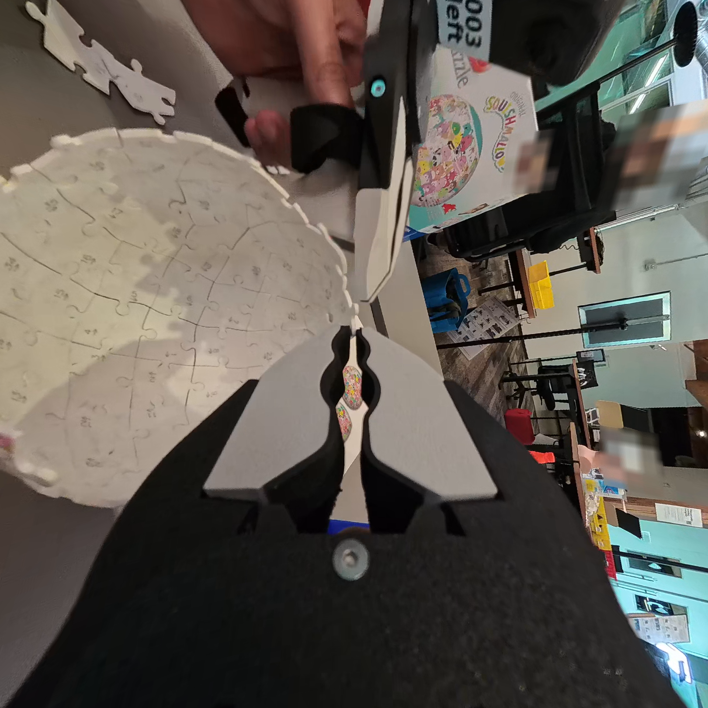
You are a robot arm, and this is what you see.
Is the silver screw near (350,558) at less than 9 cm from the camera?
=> Yes
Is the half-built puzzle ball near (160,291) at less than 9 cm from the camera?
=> No
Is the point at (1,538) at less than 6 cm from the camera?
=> No
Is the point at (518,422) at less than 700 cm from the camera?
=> Yes
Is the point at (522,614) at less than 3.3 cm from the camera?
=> No
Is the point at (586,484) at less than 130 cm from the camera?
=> No
